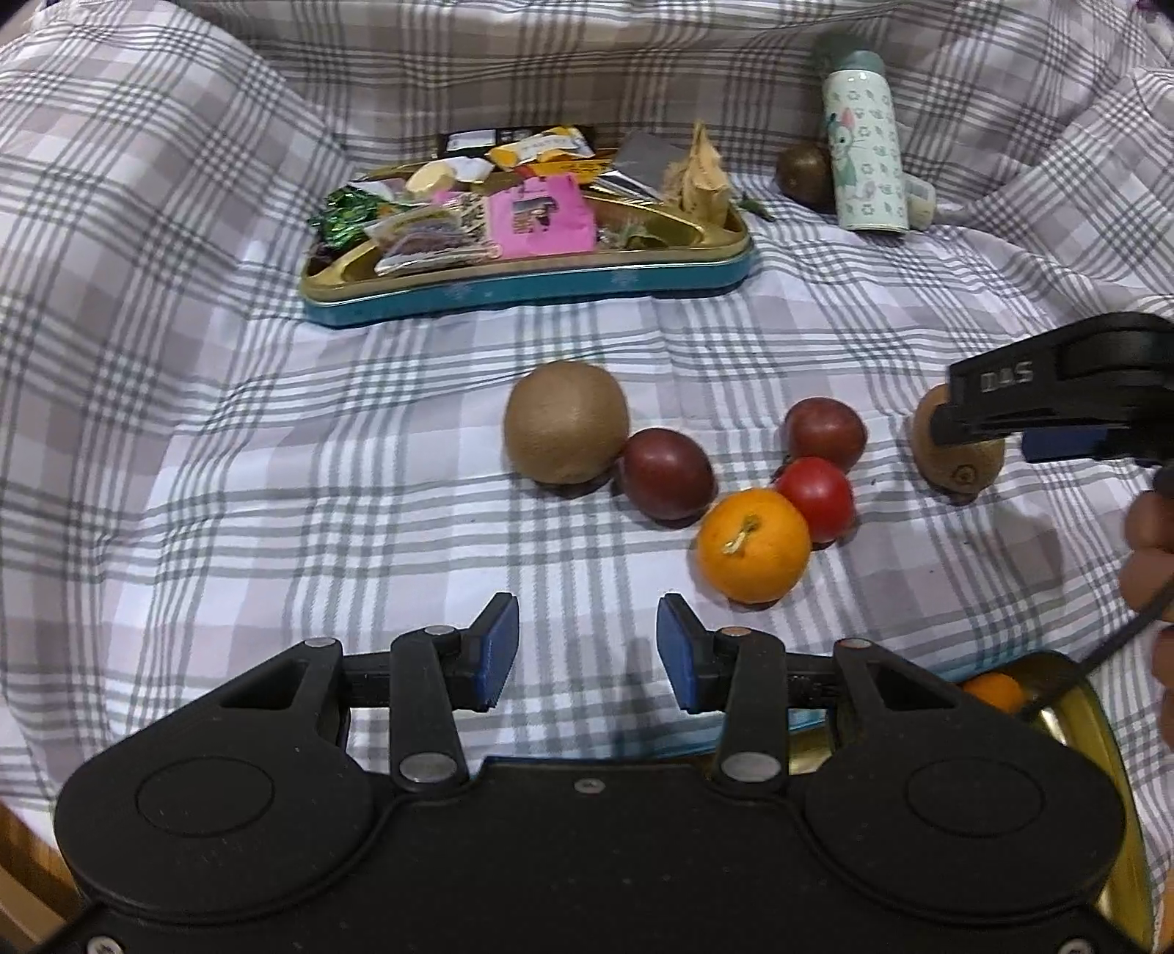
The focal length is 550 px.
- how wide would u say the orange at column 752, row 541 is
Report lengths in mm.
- Best guess: 42 millimetres.
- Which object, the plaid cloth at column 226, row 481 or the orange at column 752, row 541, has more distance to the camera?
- Farther: the plaid cloth
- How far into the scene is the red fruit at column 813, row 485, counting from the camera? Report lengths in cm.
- 21.1 centimetres.
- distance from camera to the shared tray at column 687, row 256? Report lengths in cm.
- Roughly 30.9 centimetres.
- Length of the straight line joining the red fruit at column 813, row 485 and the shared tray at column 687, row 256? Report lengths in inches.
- roughly 6.8 inches
